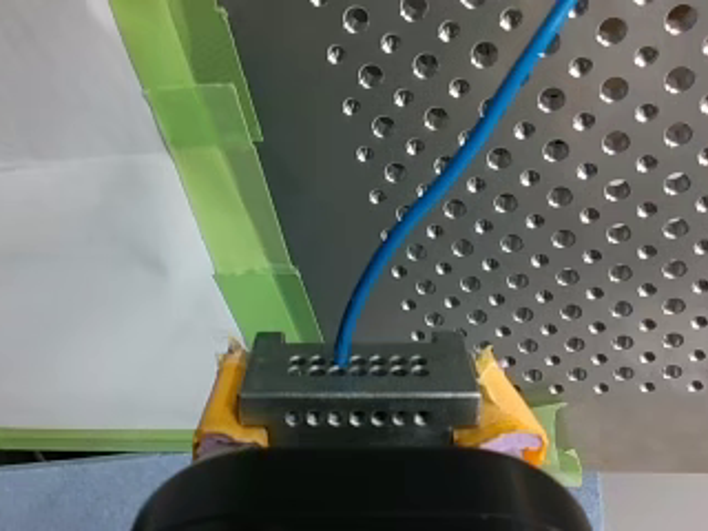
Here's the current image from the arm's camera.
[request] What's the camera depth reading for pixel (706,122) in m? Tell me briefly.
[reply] The depth is 0.231 meters.
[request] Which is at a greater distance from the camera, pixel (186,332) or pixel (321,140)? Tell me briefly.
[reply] The more distant is pixel (186,332).
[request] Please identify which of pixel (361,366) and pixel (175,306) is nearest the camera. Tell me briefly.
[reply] Pixel (361,366), by the look of it.
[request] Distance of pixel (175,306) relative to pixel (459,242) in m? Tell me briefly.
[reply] They're about 0.156 meters apart.
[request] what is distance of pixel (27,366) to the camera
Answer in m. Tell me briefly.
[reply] Maybe 0.419 meters.
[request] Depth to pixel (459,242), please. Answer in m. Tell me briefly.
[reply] That's 0.285 meters.
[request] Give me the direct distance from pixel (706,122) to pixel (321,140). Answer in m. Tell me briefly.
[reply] Estimated: 0.137 meters.
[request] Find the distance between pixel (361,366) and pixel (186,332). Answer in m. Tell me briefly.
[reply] Around 0.265 meters.
